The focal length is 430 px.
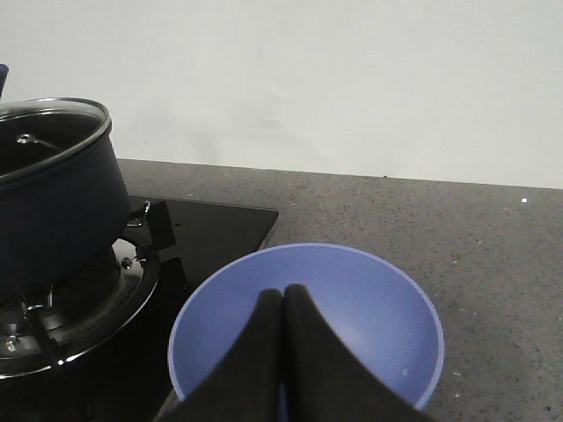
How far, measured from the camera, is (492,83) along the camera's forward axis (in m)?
0.433

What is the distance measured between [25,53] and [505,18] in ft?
1.942

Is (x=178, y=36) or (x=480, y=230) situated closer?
(x=480, y=230)

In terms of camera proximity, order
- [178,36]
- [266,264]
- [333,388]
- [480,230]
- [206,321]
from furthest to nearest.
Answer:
[178,36]
[480,230]
[266,264]
[206,321]
[333,388]

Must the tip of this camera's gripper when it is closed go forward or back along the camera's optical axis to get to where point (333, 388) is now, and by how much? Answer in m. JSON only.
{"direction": "back", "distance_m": 0.049}

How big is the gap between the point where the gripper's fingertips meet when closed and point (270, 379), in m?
0.045

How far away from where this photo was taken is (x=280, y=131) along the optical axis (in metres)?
0.535

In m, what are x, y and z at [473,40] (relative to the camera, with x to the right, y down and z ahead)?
(0.182, -0.156, 0.419)

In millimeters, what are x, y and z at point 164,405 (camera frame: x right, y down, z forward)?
(-79, 133, 284)

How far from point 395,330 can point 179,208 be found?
30.4 centimetres

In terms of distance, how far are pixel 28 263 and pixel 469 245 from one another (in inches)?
14.04

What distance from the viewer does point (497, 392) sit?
0.894 ft

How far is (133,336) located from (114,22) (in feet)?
1.267

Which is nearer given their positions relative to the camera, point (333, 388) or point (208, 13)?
point (333, 388)

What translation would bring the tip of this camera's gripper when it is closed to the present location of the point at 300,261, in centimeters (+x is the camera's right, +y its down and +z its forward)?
(1.0, 1.1, 19.2)

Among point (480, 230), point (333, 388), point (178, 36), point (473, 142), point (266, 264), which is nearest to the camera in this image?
point (333, 388)

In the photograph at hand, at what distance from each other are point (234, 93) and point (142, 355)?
0.325 metres

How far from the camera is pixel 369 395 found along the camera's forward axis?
0.066 meters

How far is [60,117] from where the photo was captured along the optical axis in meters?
0.354

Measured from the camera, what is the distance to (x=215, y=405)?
0.211 feet

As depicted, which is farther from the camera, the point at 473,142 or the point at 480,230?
the point at 473,142

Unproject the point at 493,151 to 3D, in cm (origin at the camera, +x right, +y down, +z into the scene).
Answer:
(22.5, -5.4, 46.7)

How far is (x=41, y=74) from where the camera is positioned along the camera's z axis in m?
0.604

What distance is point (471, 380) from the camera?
0.924ft

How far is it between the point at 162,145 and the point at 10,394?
1.225 ft

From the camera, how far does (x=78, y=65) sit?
0.576 meters

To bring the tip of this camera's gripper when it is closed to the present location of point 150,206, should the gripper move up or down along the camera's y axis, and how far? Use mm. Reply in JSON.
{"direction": "up", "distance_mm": 28}
